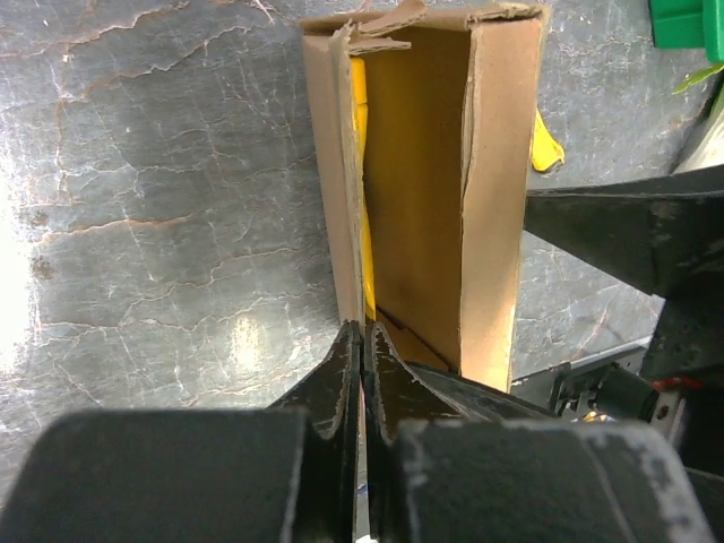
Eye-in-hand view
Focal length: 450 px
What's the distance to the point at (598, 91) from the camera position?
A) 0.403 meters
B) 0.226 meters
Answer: A
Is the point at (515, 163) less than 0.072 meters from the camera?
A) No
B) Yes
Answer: A
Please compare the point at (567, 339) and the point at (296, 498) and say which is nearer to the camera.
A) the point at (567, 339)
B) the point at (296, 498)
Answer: B
